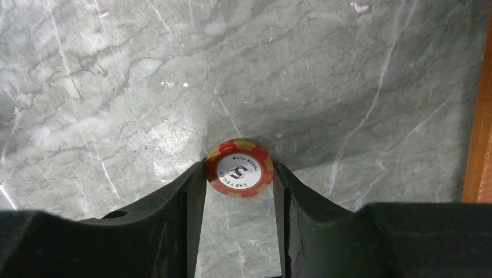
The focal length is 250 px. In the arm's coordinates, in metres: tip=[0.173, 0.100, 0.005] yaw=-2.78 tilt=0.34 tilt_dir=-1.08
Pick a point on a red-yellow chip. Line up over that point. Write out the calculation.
Red-yellow chip: pixel (239, 163)
Spot straight below the gripper: (240, 169)
Error right in the picture ≈ -0.001 m
Error up in the picture ≈ 0.007 m
Picture right, in the arm's axes = (cos(yaw), sin(yaw)) = (cos(-2.78), sin(-2.78)) = (-0.935, -0.354)
Picture up, in the arm's axes = (-sin(yaw), cos(yaw)) = (0.354, -0.935)
Move = error right * picture right + error up * picture up = -0.001 * (-0.935, -0.354) + 0.007 * (0.354, -0.935) = (0.003, -0.006) m
Goal = tip + move = (0.173, 0.100) + (0.003, -0.006) = (0.176, 0.094) m
Length of the move = sqrt(0.003^2 + (-0.006)^2) = 0.007 m
Lined up to begin with (within 0.02 m)? 0.007 < 0.02, so yes
